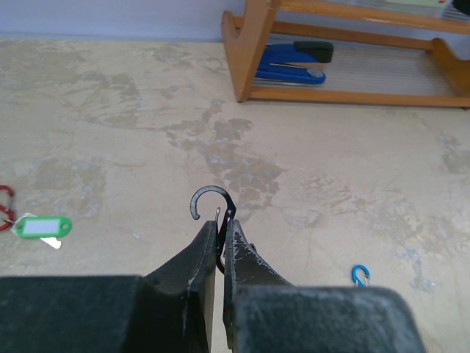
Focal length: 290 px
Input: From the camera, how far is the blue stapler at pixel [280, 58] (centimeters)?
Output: Approximately 45.0 cm.
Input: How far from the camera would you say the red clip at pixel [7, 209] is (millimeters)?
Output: Approximately 287 mm.
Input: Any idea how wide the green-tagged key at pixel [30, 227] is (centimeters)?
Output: Approximately 2.1 cm.
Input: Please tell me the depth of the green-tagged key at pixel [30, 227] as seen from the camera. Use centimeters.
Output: Approximately 28.6 cm.
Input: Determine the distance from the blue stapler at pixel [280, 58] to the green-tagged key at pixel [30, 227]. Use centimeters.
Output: Approximately 40.1 cm.
